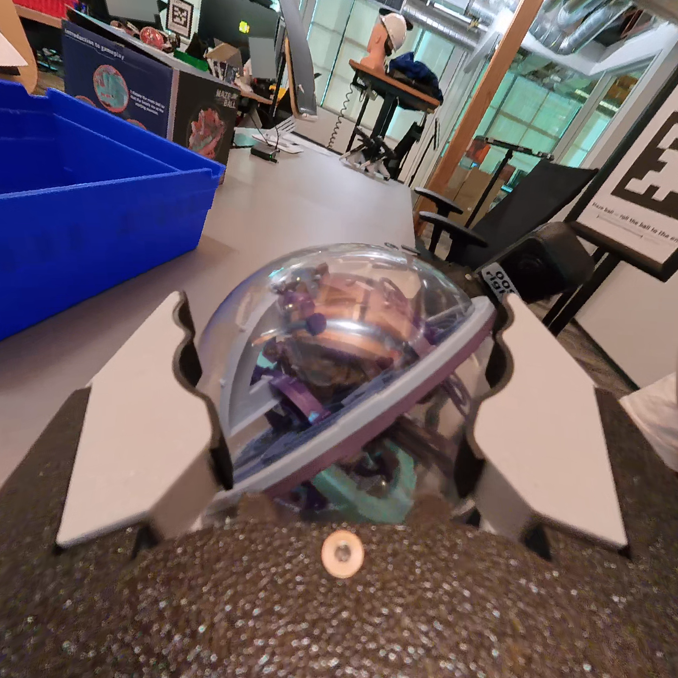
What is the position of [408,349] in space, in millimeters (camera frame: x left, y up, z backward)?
(-27, -3, -132)

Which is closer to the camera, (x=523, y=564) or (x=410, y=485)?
(x=523, y=564)

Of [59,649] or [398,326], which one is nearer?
[59,649]

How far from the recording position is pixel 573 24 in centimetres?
362.6

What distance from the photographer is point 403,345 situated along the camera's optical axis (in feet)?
0.43

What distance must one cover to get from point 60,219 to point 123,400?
0.20 meters

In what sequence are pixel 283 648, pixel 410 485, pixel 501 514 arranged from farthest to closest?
1. pixel 410 485
2. pixel 501 514
3. pixel 283 648

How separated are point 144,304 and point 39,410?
12.5 centimetres

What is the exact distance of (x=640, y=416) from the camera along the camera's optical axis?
34.9 cm

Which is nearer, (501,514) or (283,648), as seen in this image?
(283,648)

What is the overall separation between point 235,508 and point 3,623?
64 mm

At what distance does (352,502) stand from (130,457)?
8.2cm

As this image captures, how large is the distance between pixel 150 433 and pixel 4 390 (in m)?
0.20

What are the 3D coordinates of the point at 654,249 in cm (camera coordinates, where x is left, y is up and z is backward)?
(-54.8, 15.7, -57.4)

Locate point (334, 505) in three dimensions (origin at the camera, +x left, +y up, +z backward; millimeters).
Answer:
(1, -59, -128)

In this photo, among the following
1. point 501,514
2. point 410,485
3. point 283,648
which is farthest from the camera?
point 410,485

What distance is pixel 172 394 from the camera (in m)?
0.08

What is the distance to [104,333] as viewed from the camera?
26.3cm

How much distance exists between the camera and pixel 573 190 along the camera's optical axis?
1.01 metres

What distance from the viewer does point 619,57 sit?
359.7 cm

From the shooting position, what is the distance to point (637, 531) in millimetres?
58

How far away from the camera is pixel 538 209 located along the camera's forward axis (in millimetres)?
1123

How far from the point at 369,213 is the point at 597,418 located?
917 millimetres
